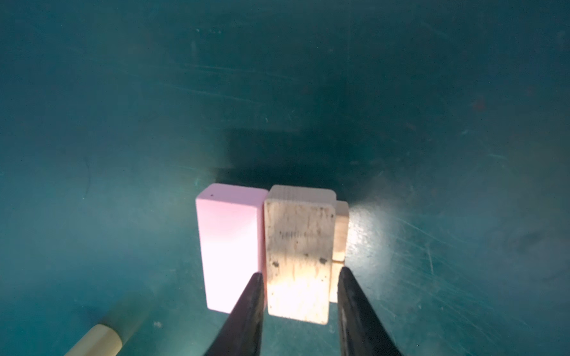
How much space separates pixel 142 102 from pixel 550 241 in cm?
20.9

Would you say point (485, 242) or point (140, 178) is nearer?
point (485, 242)

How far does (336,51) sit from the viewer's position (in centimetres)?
8.7

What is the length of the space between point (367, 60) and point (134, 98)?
0.118 m

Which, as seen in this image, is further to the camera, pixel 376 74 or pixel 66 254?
pixel 66 254

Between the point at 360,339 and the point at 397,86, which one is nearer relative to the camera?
the point at 360,339

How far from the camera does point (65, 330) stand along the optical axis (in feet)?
0.706

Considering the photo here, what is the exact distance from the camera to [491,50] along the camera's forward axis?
7.5 cm

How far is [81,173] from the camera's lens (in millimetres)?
143

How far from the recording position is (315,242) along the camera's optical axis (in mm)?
88

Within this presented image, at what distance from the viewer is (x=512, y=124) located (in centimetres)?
8.3

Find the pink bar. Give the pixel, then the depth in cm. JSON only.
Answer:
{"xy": [227, 249], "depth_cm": 9.9}

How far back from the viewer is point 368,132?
0.316 feet

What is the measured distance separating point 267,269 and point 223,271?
0.070 ft

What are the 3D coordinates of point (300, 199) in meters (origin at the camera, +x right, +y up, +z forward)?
(0.007, -0.007, 0.087)

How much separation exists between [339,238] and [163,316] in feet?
0.516

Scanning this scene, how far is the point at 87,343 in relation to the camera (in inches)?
7.35

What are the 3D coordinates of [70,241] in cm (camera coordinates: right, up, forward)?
(-15.6, -4.3, 16.9)
